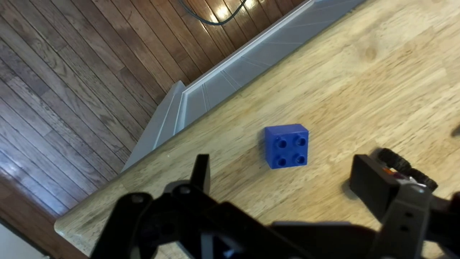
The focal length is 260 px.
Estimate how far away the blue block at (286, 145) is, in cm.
21.0
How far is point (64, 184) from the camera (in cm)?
118.2
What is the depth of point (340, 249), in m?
0.08
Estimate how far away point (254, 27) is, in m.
1.05
